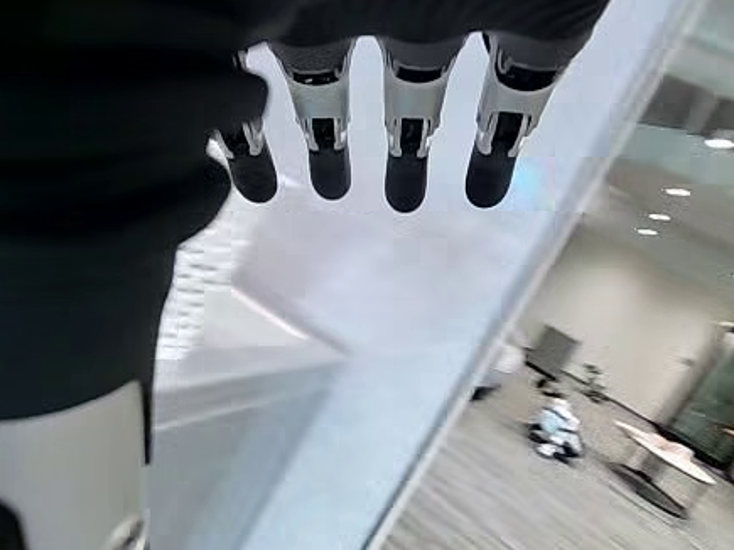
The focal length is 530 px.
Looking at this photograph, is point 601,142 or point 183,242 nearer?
point 183,242

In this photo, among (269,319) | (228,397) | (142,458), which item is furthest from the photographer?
(269,319)

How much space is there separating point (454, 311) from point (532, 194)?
145 millimetres

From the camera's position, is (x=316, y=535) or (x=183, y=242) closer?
(x=183, y=242)

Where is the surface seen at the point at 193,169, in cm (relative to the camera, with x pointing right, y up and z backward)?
(-2.3, 1.4, -7.1)

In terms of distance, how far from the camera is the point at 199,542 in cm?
56.8

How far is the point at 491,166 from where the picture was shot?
0.15m

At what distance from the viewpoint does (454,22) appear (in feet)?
0.27

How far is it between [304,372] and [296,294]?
13.4 cm

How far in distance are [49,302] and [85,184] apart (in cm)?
1.8

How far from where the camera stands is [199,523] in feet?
1.78

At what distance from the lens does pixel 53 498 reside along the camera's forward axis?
0.279ft

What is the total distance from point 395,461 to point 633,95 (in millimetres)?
451

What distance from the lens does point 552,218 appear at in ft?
1.82

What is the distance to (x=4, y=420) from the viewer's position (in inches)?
3.02

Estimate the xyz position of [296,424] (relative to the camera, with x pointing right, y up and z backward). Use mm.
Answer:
(-79, -167, -582)

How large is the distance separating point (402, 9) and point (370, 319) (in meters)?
0.52

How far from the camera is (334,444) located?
579 millimetres

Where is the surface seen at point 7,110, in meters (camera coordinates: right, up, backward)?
(-0.037, 0.017, -0.056)

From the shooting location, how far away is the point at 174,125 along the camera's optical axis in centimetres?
6.5

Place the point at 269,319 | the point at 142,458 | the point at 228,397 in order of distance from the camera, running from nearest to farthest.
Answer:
the point at 142,458, the point at 228,397, the point at 269,319

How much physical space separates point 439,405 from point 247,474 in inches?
8.85

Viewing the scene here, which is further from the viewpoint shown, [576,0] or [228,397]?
[228,397]
